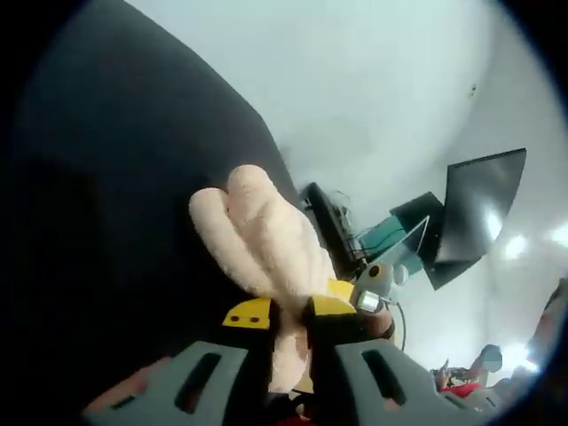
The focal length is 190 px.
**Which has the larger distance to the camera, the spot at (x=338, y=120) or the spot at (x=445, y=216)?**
the spot at (x=338, y=120)

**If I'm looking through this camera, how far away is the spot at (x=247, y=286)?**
0.106 meters

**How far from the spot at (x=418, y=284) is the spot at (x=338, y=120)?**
1.886 meters

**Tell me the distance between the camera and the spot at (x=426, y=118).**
0.855 meters

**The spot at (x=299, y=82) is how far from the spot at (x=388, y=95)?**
0.454 meters

